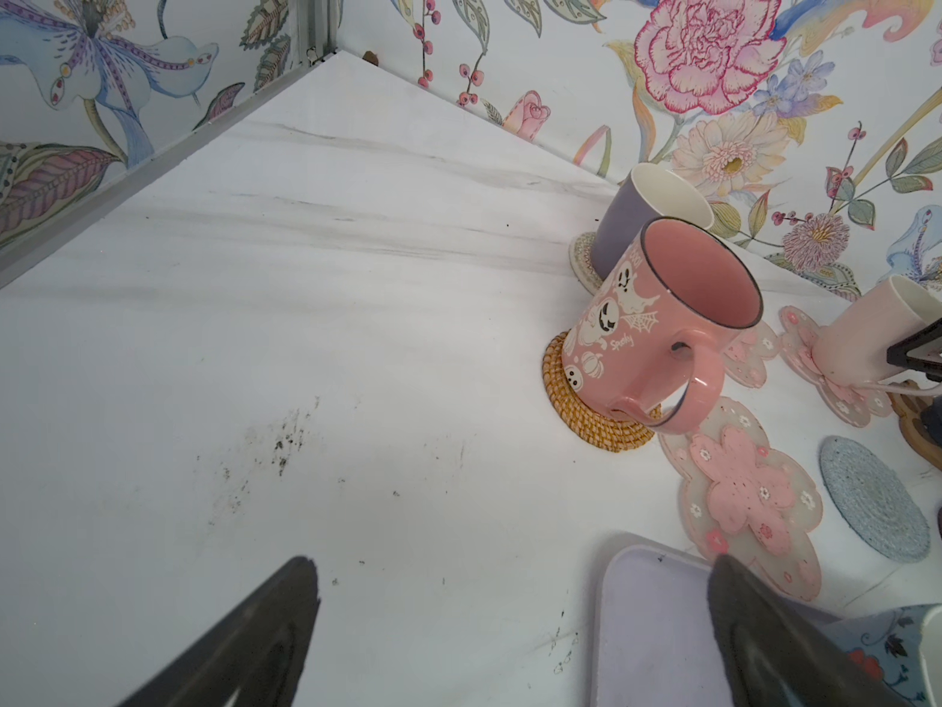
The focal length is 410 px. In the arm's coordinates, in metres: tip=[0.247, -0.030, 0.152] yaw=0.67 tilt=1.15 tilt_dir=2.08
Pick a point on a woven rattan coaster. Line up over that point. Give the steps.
Woven rattan coaster: pixel (609, 434)
Spot straight below the gripper: (415, 640)
Error right in the picture ≈ 0.129 m
Error up in the picture ≈ 0.122 m
Picture right, in the arm's axes = (cos(yaw), sin(yaw)) = (cos(0.67), sin(0.67)) = (0.784, 0.621)
Picture up, in the arm's axes = (-sin(yaw), cos(yaw)) = (-0.621, 0.784)
Move = error right * picture right + error up * picture up = 0.129 * (0.784, 0.621) + 0.122 * (-0.621, 0.784) = (0.025, 0.176) m
Target = tip + move = (0.247, -0.030) + (0.025, 0.176) = (0.272, 0.146) m
Distance to move = sqrt(0.025^2 + 0.176^2) = 0.178 m
Lined up already (within 0.02 m)? 0.178 >= 0.02, so no
